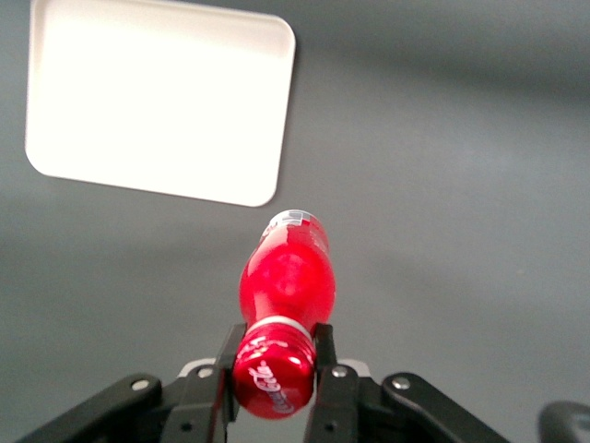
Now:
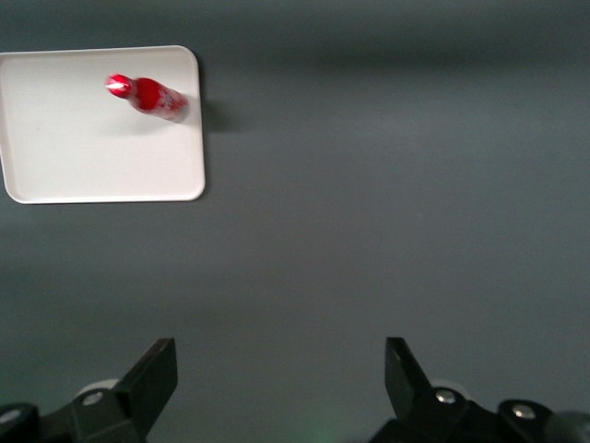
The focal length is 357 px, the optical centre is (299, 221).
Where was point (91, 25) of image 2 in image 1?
out of view
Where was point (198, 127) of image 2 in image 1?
[278, 119]
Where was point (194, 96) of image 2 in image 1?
[281, 80]
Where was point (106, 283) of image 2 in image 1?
[127, 286]
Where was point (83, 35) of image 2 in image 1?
out of view
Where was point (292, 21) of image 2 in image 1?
[416, 14]
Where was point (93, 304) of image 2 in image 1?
[107, 307]
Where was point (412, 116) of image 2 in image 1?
[532, 152]
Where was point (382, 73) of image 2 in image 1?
[508, 95]
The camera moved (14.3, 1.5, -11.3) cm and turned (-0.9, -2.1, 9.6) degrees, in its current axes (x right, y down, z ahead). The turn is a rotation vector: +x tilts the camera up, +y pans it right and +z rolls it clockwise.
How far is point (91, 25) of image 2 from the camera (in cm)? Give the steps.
In image 1: out of view, so can't triangulate
Depth by eye ≈ 61.2 cm
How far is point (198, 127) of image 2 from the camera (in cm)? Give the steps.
In image 1: (278, 119)
Lens distortion: small
With the camera's turn undone = (278, 119) rotated by (0.9, 2.1, -9.6) degrees = (274, 117)
Parallax in x = 274 − 198 = 76 px
Pixels from centre = 274 − 299 = -25 px
Depth = (focal length × move right − pixels from centre × move ahead) / parallax = (357 × 14.3 − (-25) × (-11.3)) / 76 = (5105.1 − 282.5) / 76 = 4822.6 / 76 = 63.5 cm
